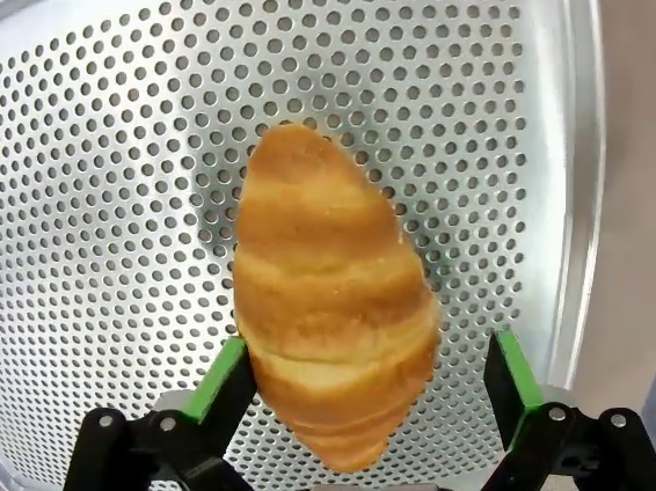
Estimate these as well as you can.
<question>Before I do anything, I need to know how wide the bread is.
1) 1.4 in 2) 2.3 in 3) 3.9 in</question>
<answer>2) 2.3 in</answer>
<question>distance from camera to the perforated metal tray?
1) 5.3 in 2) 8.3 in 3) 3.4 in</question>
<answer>1) 5.3 in</answer>
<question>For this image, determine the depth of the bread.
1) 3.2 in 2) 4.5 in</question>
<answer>2) 4.5 in</answer>
